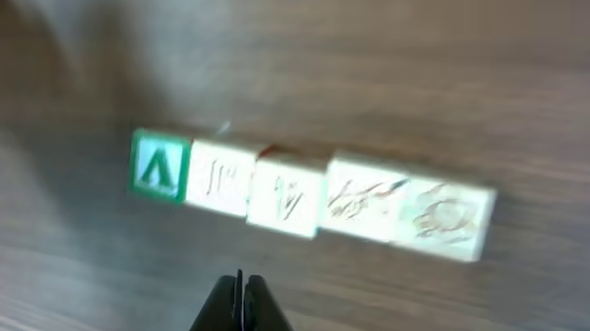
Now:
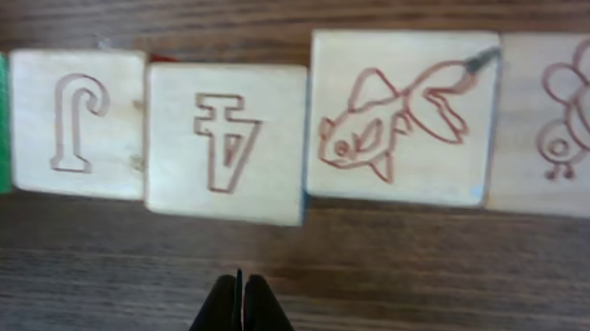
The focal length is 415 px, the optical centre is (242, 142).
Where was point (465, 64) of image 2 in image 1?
[391, 184]
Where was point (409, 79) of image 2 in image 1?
[368, 187]
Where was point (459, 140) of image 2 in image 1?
[385, 215]
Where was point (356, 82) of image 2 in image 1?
[345, 184]
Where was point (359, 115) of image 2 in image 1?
[345, 197]
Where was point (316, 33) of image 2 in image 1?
[332, 160]
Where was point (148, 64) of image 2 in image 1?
[257, 159]
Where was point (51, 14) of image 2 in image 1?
[198, 105]
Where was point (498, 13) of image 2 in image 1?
[430, 146]
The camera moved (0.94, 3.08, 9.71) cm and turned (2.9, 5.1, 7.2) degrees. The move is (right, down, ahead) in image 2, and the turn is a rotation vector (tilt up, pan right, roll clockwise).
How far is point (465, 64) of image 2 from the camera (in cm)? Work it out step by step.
Same point in image 1: (391, 184)
Lens distortion: small
With the camera's turn undone = (391, 184) rotated by (-2.9, -5.1, -7.2) degrees = (356, 187)
Disparity in y = 187 - 64 = 123 px
Pixels from centre = 187 - 142 = 45 px
Depth = (focal length * move down - pixels from centre * move ahead) / disparity = (415 * 3.08 - 45 * 9.71) / 123 = (1278.2 - 436.95) / 123 = 841.25 / 123 = 6.8 cm
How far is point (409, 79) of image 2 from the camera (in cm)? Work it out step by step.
Same point in image 1: (368, 187)
Lens distortion: small
With the camera's turn undone = (368, 187) rotated by (-2.9, -5.1, -7.2) degrees = (335, 193)
Disparity in y = 193 - 79 = 114 px
Pixels from centre = 193 - 142 = 51 px
Depth = (focal length * move down - pixels from centre * move ahead) / disparity = (415 * 3.08 - 51 * 9.71) / 114 = (1278.2 - 495.21) / 114 = 782.99 / 114 = 6.9 cm
